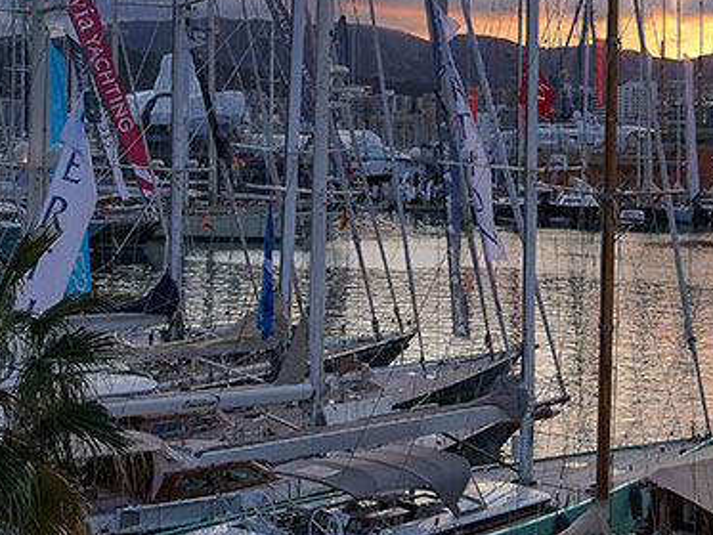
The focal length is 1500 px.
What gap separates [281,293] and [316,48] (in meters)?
7.45

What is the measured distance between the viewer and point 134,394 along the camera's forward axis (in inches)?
975

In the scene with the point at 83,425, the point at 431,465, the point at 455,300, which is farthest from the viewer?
the point at 455,300

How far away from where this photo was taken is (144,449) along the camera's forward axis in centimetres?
2183

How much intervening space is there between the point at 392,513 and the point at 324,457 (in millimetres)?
1203

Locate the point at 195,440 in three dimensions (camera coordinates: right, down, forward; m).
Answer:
(-2.56, 2.78, 24.75)

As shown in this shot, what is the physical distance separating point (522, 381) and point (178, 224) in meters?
10.7

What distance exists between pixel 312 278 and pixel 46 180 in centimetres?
450

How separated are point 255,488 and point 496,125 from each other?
1366 centimetres

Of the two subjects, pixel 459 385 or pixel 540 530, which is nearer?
pixel 540 530

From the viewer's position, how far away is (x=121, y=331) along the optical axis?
3023 cm

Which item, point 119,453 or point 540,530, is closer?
point 119,453

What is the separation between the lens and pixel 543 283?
70.7 metres

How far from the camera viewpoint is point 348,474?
19.1 meters

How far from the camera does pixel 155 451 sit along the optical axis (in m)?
22.4

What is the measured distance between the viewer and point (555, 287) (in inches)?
2713

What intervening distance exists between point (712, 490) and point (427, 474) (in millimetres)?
3763

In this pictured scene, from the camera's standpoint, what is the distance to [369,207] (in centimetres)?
2899

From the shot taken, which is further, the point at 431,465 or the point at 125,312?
the point at 125,312

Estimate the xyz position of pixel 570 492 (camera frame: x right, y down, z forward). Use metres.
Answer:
(3.20, 3.36, 22.35)

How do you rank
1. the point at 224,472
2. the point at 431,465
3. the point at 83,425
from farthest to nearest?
the point at 224,472 → the point at 431,465 → the point at 83,425

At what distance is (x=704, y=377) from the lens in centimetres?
4584

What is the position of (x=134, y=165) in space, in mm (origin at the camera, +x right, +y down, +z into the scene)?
(-4407, -2057, 30687)
